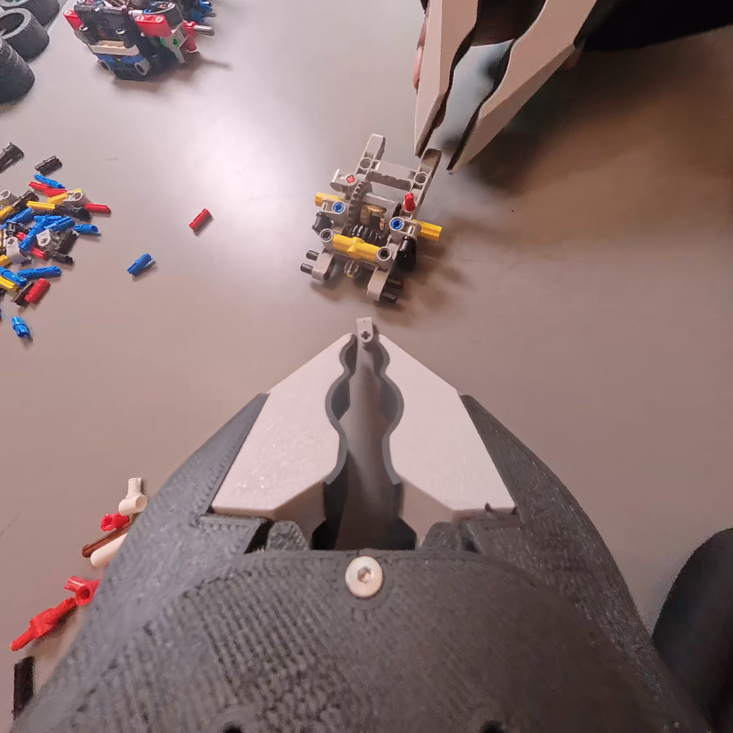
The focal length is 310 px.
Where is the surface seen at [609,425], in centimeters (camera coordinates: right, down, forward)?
(11.0, 2.7, 14.0)

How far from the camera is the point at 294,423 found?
0.09 metres

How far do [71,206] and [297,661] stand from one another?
0.28m

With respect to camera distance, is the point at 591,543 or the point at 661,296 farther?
the point at 661,296

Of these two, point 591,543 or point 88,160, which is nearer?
point 591,543

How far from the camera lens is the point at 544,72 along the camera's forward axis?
13.8 cm

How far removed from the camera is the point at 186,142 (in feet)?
0.71

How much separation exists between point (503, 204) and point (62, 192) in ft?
0.95

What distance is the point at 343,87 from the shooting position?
219 mm

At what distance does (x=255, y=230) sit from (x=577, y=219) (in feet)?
0.61

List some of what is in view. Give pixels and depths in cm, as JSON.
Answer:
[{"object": "partly built car", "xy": [134, 36], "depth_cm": 22.3}, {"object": "loose red pin", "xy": [200, 219], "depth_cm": 19.1}, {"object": "blue pin", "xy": [140, 264], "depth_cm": 18.5}]

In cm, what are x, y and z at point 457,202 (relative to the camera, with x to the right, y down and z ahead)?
(5.4, -9.7, 18.3)

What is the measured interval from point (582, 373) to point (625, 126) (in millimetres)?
163

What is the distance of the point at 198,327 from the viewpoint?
0.572ft

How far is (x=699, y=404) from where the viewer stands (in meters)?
0.14

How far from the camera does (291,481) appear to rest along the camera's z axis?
2.74 inches

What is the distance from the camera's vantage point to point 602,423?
0.460 ft

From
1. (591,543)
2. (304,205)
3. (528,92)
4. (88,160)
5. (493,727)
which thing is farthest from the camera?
(88,160)
